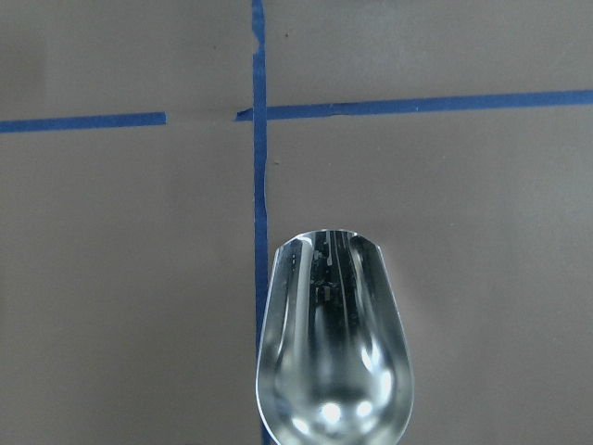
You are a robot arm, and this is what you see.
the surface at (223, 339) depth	317 mm
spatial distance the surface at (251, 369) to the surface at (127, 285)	114 mm
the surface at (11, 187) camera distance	337 mm
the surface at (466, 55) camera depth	304 mm
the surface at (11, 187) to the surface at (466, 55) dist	359 mm
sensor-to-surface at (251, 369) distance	314 mm
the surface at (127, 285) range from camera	326 mm
